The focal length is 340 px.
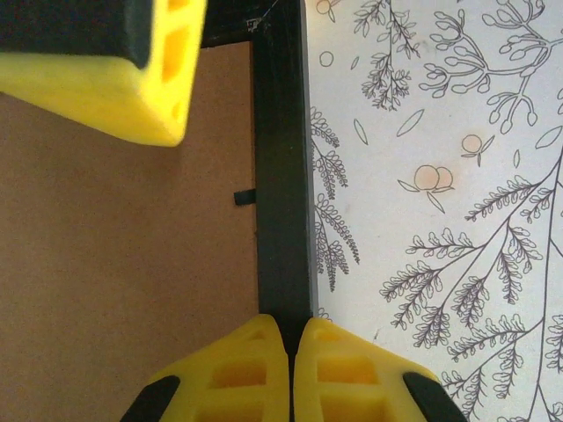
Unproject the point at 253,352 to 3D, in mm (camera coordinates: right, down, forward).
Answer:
(-7, 30, 72)

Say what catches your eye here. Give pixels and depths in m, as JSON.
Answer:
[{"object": "backing board", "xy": [115, 247], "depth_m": 0.134}, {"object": "black rail", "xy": [281, 176], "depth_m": 0.118}]

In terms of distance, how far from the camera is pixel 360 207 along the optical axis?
127mm

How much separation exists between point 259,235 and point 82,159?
82 mm

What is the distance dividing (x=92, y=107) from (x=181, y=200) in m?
0.072

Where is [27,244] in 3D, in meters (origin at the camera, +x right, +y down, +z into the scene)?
(-0.106, 0.014, 0.140)

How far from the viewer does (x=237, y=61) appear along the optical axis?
0.428 feet

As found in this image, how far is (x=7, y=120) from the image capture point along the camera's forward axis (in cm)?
14.5

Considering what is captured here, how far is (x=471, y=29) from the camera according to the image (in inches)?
5.06

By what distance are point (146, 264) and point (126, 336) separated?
2.9cm

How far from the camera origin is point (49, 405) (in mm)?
134

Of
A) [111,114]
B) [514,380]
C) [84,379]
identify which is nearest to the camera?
[111,114]

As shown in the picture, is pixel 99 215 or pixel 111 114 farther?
pixel 99 215

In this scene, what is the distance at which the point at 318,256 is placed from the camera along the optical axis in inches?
5.01

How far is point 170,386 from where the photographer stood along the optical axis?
0.061 metres

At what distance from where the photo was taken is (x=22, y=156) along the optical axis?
0.469 ft

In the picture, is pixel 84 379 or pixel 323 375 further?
pixel 84 379

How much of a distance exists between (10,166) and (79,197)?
0.119ft
